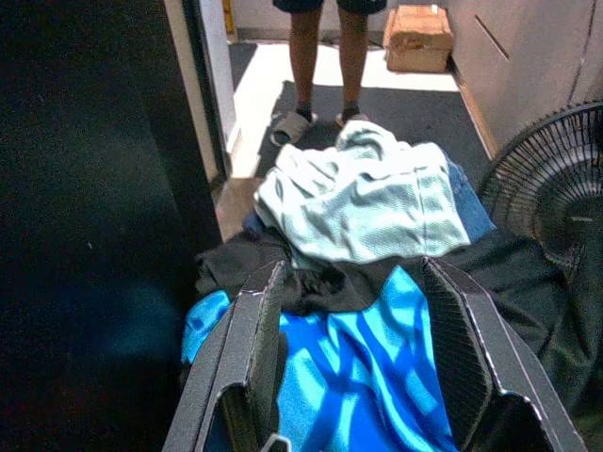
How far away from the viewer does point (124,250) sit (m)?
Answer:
about 0.276 metres
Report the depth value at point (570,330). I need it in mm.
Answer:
about 289 millimetres
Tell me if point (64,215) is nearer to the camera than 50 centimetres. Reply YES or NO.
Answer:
YES
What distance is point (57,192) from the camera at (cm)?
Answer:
about 20.4 centimetres
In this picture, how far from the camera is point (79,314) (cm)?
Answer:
about 22.8 centimetres
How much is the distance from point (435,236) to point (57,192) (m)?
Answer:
about 0.273 metres
